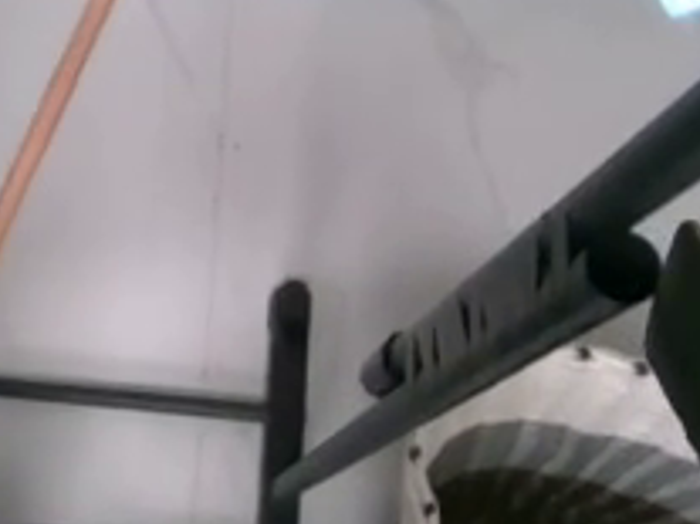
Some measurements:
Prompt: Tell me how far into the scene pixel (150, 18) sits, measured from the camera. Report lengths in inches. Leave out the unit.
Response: 46.2

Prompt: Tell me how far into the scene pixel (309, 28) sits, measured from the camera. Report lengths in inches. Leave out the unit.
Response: 47.5

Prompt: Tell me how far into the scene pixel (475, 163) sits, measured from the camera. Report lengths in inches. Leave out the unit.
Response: 47.4

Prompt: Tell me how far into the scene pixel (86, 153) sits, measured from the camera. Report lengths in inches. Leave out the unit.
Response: 44.1

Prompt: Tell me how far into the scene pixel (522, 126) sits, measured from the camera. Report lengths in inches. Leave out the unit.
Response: 48.3

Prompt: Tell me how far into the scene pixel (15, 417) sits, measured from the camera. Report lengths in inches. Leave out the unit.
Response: 40.3

